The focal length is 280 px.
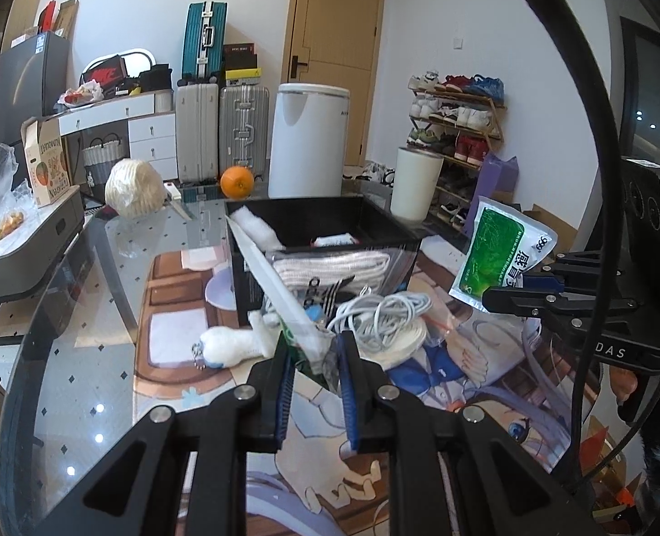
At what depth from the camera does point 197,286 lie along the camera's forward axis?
0.888 feet

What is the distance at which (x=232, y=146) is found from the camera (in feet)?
5.631

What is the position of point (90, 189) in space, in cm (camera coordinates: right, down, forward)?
(-181.3, -60.1, 147.4)

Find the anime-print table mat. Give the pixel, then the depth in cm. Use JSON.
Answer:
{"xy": [455, 373], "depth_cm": 21.5}

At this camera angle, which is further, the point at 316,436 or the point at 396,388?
the point at 316,436

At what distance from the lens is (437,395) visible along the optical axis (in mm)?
195

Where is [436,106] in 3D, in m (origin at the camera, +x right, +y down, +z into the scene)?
(0.713, -1.061, 1.523)

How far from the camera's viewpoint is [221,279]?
0.286 meters

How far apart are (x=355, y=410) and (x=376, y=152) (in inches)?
109.70

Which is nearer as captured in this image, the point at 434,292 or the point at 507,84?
the point at 434,292

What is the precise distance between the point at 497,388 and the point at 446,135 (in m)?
1.858

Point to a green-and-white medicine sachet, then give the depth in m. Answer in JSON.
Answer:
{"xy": [498, 256], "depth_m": 0.174}

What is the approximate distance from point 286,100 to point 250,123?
152.6cm

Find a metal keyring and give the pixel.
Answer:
(198, 351)

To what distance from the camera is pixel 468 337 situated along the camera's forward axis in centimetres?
25.5

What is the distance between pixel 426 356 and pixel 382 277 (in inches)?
3.30

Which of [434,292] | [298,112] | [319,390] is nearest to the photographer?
[319,390]

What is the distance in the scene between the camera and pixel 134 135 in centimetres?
136.2

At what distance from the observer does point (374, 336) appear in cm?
19.3

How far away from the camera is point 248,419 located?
0.069 metres
